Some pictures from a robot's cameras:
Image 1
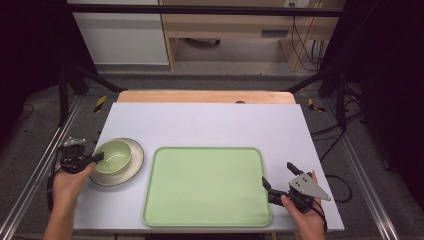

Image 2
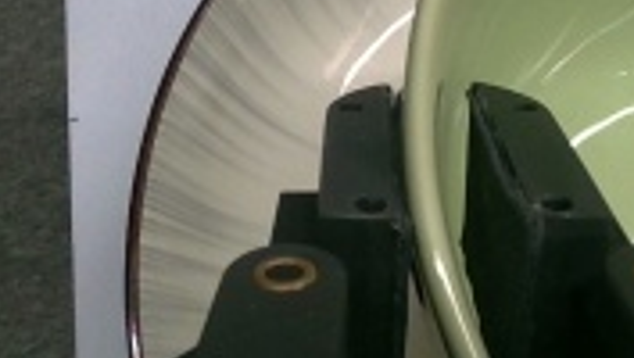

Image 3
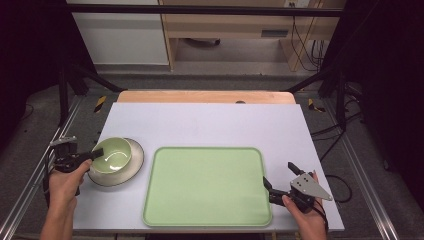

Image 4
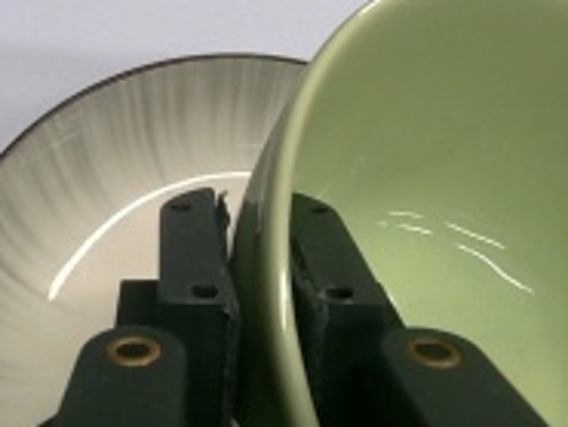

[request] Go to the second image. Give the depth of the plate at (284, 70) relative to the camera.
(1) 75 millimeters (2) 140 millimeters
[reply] 2
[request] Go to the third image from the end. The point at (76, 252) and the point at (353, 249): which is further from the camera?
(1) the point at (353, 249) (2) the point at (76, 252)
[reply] 2
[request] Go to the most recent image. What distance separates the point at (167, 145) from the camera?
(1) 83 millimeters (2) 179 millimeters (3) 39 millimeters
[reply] 2
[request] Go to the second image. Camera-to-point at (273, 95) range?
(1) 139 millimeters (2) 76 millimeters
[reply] 1
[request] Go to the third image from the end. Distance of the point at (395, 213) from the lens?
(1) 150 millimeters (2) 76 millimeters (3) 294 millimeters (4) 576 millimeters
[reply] 2
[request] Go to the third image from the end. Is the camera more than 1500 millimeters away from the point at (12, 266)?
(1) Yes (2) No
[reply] 2
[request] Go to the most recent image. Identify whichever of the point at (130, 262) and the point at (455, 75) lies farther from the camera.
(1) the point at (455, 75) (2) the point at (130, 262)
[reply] 2
